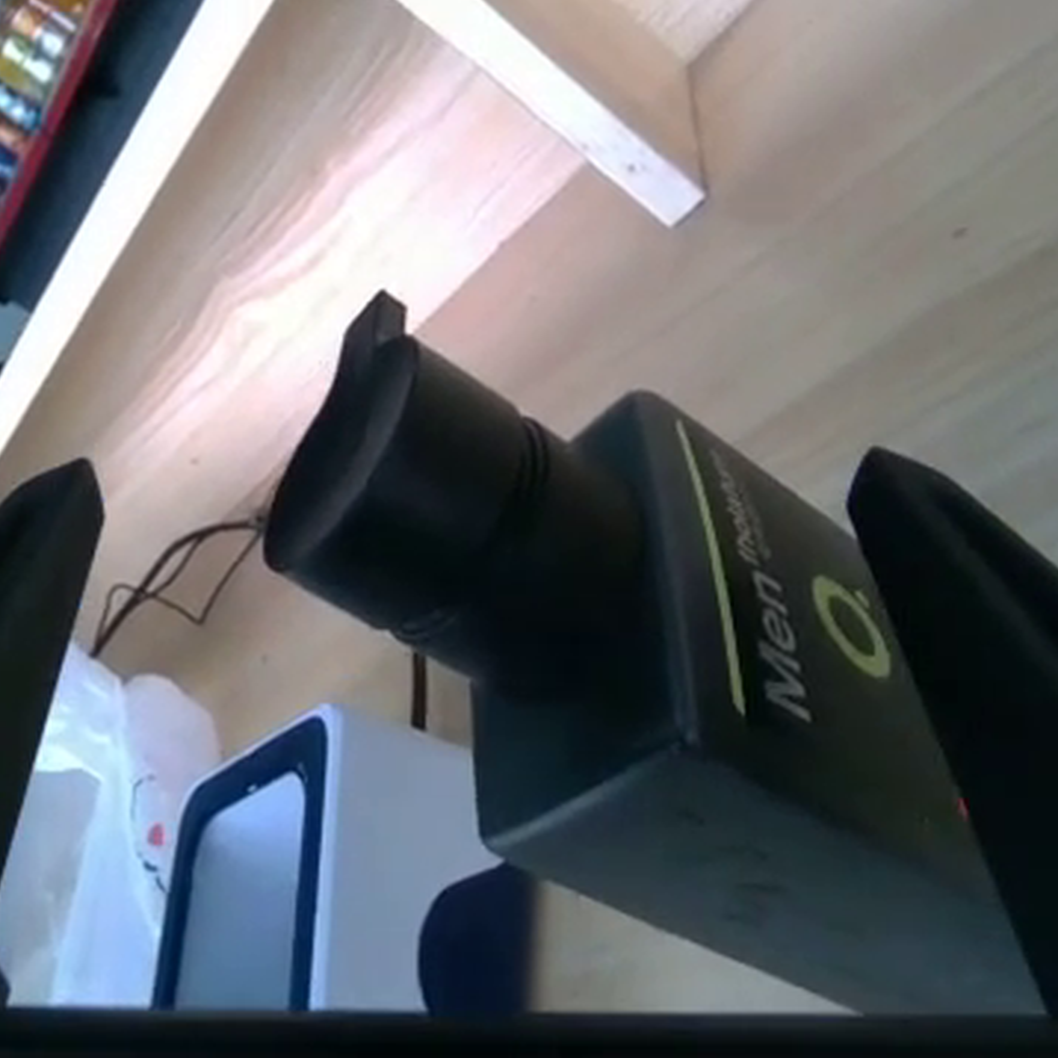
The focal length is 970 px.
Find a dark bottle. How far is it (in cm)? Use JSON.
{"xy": [713, 778], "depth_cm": 9.7}
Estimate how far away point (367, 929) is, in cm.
21.2
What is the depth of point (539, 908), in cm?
24.5
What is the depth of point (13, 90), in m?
2.00
